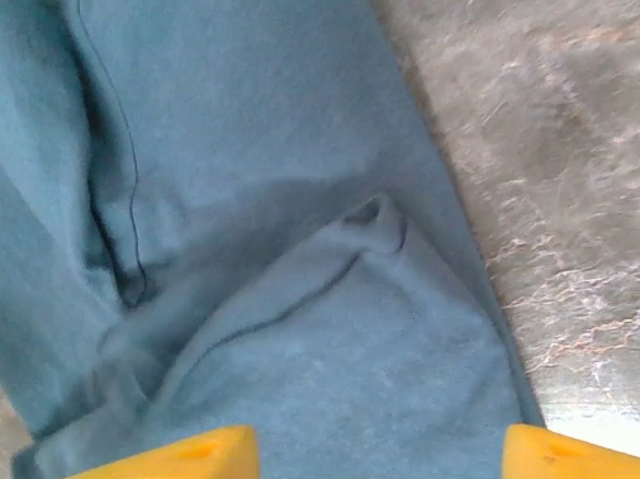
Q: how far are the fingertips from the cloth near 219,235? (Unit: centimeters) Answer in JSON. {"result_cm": 9.8}
